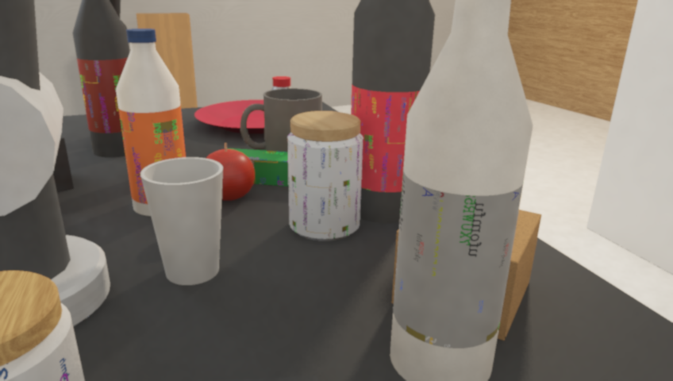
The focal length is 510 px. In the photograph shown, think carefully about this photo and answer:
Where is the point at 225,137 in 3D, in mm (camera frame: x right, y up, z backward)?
(-199, 95, -916)

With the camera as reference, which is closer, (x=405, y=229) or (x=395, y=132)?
(x=405, y=229)

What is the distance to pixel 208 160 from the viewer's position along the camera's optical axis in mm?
483

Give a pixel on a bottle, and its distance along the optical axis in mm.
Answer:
(148, 112), 563 mm

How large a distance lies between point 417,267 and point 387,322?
0.115 meters

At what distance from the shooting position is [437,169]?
0.298 metres

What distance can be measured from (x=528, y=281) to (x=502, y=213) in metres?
0.203

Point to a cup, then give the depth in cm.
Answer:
(186, 216), 44.0 cm

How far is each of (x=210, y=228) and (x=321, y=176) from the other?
0.127 metres

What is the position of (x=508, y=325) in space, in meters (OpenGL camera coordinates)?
(0.138, -0.109, -0.411)

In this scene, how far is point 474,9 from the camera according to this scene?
281mm

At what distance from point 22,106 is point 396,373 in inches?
12.52

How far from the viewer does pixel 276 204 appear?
0.648 meters

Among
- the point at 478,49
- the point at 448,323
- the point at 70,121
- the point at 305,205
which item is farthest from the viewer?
the point at 70,121

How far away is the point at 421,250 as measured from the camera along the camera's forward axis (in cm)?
32.3

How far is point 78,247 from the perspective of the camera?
1.526 feet

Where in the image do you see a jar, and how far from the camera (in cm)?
[324, 175], 52.3 cm

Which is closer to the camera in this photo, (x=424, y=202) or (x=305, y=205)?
(x=424, y=202)

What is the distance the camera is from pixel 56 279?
41.5 cm

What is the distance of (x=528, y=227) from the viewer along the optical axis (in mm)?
436
